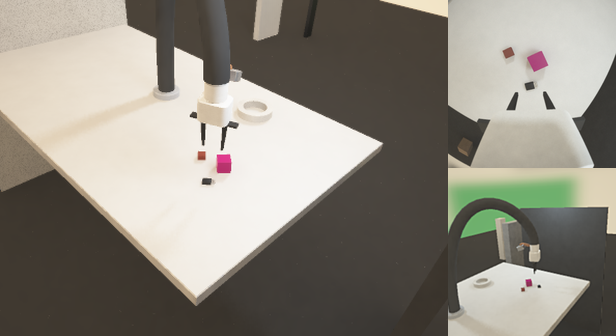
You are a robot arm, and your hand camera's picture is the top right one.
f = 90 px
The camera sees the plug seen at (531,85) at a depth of 0.241 m.
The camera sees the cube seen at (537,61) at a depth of 0.195 m.
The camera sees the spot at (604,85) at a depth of 0.511 m.
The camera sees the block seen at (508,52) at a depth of 0.206 m.
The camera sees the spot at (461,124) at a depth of 1.147 m.
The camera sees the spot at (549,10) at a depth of 0.183 m.
